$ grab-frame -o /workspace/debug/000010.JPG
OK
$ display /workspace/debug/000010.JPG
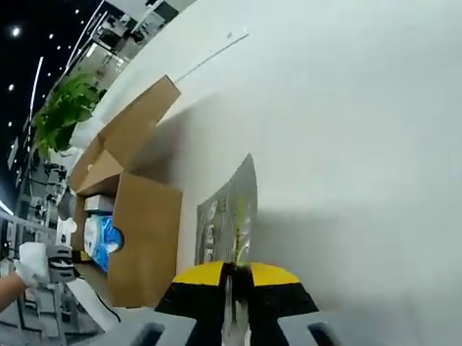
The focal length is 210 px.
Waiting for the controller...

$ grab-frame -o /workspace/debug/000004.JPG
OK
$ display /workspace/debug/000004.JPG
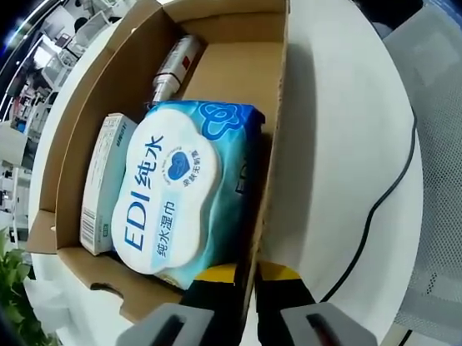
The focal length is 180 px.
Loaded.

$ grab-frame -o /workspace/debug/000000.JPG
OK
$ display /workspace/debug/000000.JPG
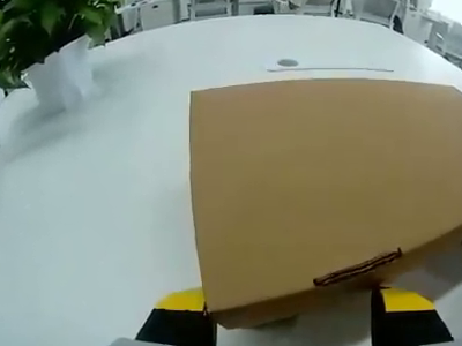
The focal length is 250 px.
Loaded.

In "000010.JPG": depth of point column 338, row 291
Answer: about 12.5 centimetres
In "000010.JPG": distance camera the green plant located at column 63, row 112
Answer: about 51.9 centimetres
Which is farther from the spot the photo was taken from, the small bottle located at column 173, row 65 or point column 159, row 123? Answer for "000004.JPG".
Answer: the small bottle located at column 173, row 65
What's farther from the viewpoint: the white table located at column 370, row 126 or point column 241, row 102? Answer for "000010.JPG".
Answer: point column 241, row 102
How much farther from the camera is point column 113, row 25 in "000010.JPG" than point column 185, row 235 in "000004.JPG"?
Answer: 361.7 centimetres
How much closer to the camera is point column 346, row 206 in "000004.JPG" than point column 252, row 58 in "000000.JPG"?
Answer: 33.5 centimetres
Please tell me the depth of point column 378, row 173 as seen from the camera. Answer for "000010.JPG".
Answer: about 13.4 centimetres
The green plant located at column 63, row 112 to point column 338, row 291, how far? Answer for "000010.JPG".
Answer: about 83.2 centimetres
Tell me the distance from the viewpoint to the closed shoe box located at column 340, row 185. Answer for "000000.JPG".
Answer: about 10.6 centimetres
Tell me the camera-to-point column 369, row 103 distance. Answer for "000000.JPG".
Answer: about 15.4 centimetres
